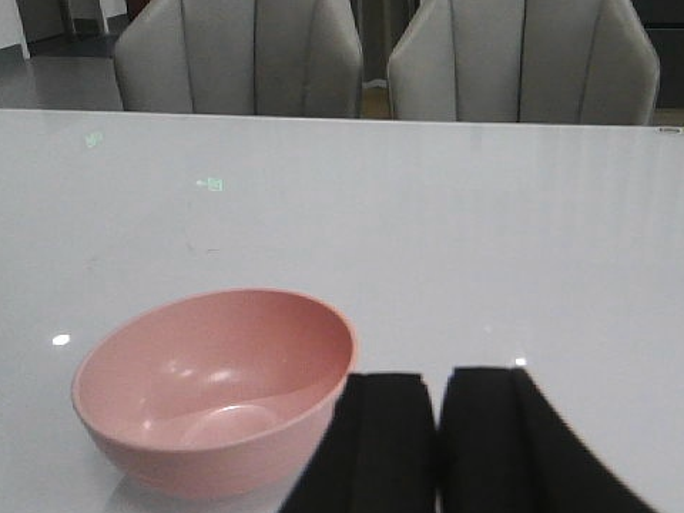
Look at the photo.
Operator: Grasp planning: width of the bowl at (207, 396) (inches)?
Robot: About 4.9 inches
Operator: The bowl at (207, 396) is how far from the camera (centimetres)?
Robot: About 37.5 centimetres
